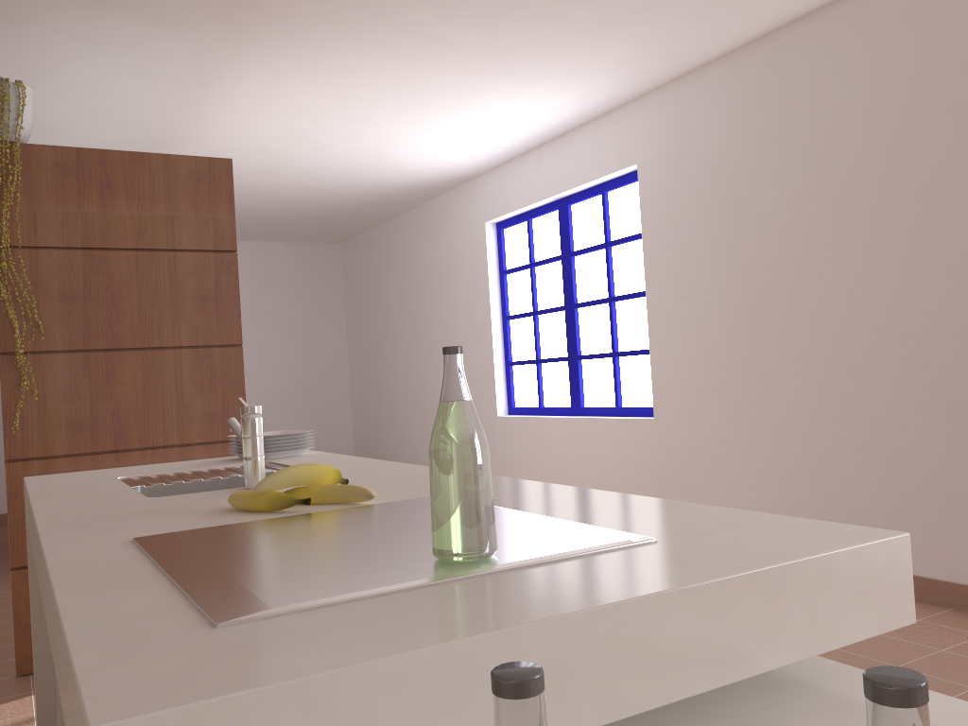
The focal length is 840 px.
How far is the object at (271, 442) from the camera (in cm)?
255.6
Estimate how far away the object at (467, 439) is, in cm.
91.6
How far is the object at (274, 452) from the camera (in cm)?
255.6
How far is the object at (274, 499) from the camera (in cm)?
140.8
